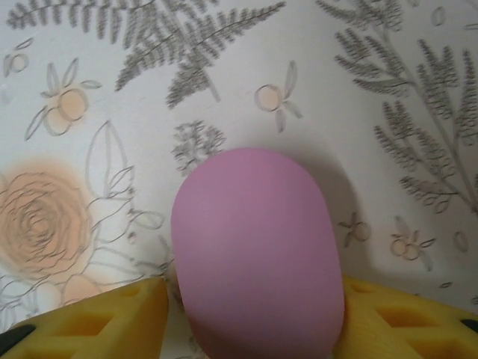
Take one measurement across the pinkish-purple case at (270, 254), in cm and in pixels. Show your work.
Actual span ~ 4.4 cm
Opposite edges: (175, 267), (336, 246)
Apparent span = sqrt((336 - 175)**2 + (267 - 246)**2) = 162 px
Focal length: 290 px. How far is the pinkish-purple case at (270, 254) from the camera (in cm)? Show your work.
Distance = focal length * actual span / apparent span = 290 * 4.4 / 162 = 7.9 cm
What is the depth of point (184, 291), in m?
0.079
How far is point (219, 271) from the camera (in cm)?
7.4
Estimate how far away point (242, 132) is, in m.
0.095
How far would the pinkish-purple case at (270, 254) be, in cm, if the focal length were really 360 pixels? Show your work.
Distance = focal length * actual span / apparent span = 360 * 4.4 / 162 = 9.8 cm
